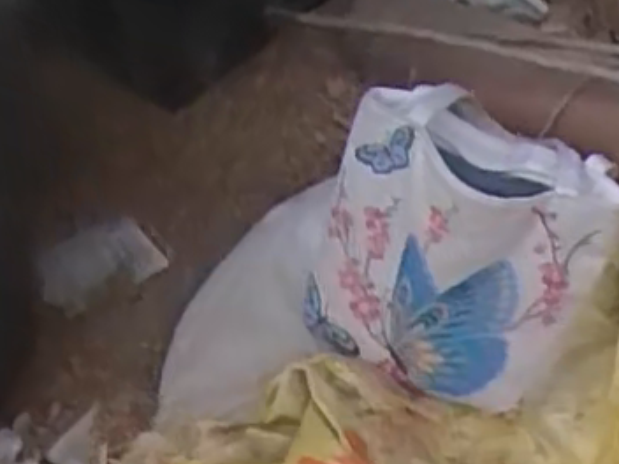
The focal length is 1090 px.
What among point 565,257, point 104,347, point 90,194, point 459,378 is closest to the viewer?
point 565,257

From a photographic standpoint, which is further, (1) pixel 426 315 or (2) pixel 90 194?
(2) pixel 90 194

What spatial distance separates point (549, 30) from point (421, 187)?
448 millimetres

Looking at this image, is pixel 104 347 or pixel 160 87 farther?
pixel 160 87

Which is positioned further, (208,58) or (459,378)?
(208,58)

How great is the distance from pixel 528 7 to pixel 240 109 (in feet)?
1.149

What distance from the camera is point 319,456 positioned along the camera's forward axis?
784 mm

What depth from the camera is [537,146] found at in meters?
0.911

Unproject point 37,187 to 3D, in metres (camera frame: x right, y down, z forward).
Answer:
(-0.268, -0.044, 1.110)

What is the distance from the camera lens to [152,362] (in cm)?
101.8

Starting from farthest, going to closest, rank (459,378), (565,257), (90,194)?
1. (90,194)
2. (459,378)
3. (565,257)

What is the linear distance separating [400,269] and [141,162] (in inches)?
16.13

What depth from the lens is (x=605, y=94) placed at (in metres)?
1.187

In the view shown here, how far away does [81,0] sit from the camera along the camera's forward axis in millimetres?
1200

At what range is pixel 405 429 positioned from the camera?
34.96 inches

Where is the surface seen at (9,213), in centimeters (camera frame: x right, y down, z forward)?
(-29.2, -1.8, 109.5)

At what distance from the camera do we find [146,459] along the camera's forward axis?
888mm

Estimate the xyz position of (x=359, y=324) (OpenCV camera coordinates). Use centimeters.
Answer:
(4.3, 7.9, 93.7)

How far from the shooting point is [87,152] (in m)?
1.173

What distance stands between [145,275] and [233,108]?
215 mm

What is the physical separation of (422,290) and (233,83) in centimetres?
41.4

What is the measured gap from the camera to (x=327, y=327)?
0.952 meters

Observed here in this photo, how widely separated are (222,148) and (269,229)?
0.845ft
